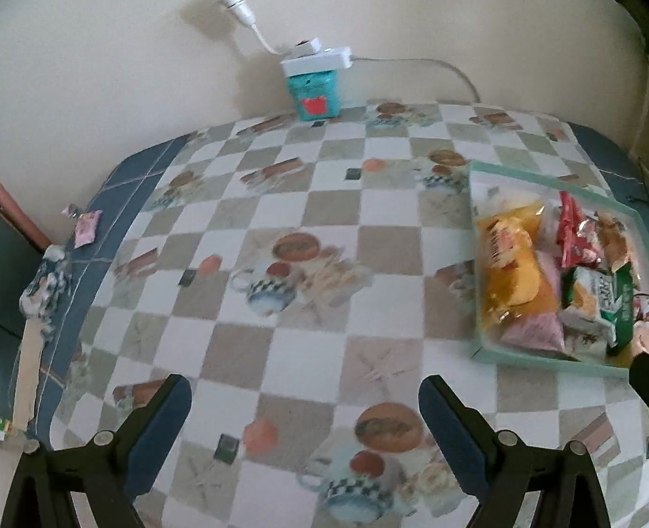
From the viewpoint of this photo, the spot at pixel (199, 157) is 492 mm away.
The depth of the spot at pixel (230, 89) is 497 mm.
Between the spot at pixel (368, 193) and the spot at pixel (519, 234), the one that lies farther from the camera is the spot at pixel (368, 193).
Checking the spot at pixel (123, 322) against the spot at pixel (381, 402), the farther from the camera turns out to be the spot at pixel (123, 322).
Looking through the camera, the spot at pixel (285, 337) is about 250 mm away.
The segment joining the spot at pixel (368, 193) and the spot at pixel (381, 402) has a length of 233 mm.
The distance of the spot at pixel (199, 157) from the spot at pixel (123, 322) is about 340 mm.
